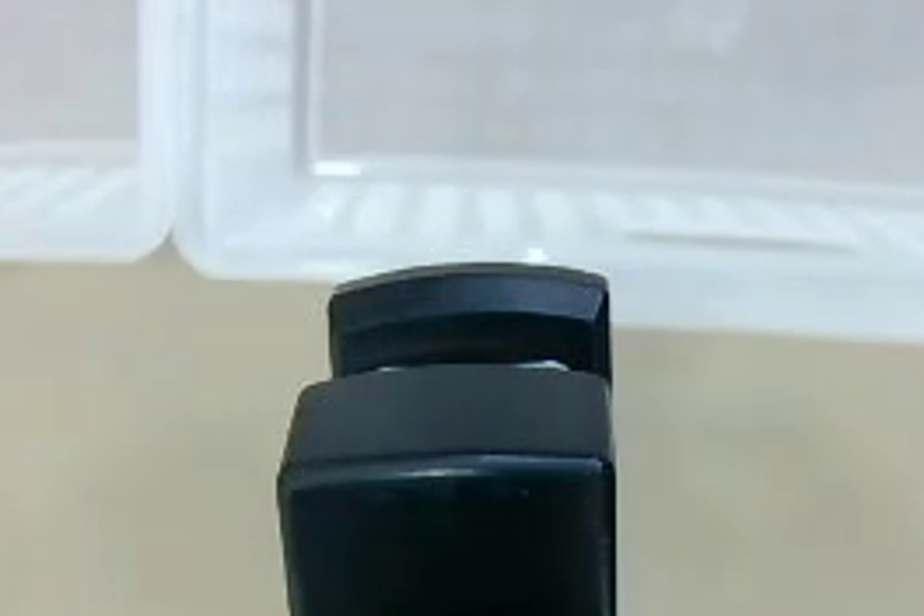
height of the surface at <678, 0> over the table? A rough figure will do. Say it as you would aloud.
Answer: Zero centimetres
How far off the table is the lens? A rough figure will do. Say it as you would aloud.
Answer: Thirty centimetres
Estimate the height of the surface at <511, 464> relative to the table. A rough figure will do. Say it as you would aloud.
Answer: Twenty-one centimetres
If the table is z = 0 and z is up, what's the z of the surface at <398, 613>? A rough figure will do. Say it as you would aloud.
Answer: Twenty-one centimetres
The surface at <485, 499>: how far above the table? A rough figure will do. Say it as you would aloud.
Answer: Twenty-one centimetres
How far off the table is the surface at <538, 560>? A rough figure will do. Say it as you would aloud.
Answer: Twenty-one centimetres
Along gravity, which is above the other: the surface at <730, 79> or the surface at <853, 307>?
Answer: The surface at <853, 307>
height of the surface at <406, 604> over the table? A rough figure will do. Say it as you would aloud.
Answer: Twenty-one centimetres
